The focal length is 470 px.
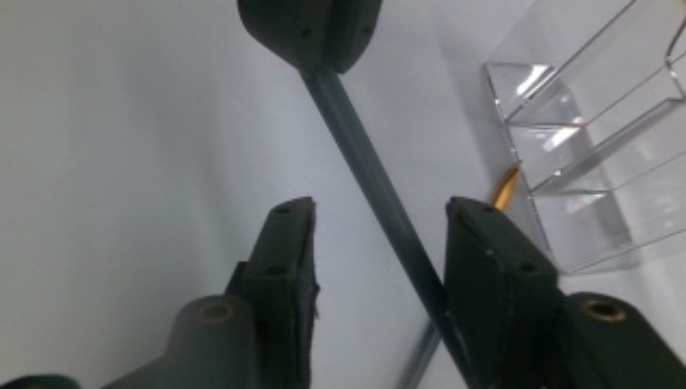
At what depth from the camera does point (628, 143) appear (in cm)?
18.0

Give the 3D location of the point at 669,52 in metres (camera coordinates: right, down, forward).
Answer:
(0.115, -0.050, 0.165)

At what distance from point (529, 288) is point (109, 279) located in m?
0.139

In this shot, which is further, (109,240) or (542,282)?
(109,240)

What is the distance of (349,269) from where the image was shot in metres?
0.187

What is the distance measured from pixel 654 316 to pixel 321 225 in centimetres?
17.0

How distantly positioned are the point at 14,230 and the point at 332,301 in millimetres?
113

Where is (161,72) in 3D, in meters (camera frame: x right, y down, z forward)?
(-0.077, -0.052, 0.200)

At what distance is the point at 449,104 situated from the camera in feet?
0.802

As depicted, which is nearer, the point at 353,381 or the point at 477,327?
the point at 477,327

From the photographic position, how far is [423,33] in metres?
0.262

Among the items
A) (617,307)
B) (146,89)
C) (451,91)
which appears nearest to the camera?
(617,307)

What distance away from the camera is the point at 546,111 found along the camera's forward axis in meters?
0.220

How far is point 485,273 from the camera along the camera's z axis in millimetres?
82

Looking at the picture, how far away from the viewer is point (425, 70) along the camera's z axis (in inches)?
9.85

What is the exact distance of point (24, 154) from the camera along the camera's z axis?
0.552 feet

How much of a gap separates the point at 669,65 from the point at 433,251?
110 mm

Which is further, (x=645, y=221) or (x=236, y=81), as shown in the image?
(x=236, y=81)

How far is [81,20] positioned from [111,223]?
0.311ft

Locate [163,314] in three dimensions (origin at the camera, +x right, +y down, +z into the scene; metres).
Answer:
(-0.061, 0.041, 0.159)

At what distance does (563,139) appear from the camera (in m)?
0.211

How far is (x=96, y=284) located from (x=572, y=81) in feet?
0.674

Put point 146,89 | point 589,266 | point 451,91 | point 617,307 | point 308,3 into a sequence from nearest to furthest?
point 617,307
point 308,3
point 146,89
point 589,266
point 451,91
